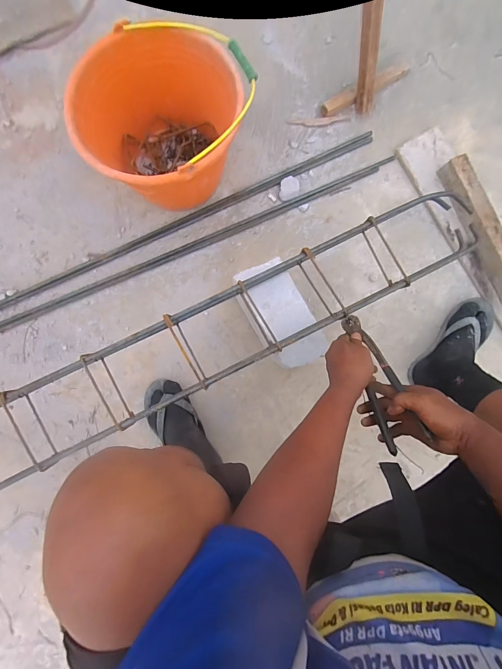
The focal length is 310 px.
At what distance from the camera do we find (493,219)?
73.3 centimetres

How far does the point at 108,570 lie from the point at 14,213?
33.21 inches

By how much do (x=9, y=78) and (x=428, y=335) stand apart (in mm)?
1225

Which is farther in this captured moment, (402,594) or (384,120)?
(384,120)

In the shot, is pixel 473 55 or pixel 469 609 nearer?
pixel 469 609

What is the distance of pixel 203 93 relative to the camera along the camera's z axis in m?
0.69

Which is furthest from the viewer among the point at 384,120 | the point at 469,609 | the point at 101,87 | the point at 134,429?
the point at 384,120

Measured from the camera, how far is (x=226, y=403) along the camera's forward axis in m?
0.74

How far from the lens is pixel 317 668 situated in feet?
0.67

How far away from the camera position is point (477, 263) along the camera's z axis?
787 mm

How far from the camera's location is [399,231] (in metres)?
0.81

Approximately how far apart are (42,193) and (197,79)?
0.45m

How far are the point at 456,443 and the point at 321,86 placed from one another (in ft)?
2.90

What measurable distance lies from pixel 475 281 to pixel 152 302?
2.685 feet

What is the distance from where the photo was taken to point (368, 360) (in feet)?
1.59

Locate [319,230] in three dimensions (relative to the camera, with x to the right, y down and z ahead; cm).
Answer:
(17.4, -26.2, 79.0)

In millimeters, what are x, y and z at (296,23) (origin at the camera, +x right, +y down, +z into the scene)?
(116, -801, 805)

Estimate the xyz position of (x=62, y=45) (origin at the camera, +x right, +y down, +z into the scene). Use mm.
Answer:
(-475, -729, 787)

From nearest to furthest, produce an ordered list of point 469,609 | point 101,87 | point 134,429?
point 469,609 < point 101,87 < point 134,429

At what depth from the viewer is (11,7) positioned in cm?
76.9

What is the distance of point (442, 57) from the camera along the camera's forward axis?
816mm

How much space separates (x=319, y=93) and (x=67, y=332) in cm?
87.4

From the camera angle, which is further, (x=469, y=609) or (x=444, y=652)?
(x=469, y=609)
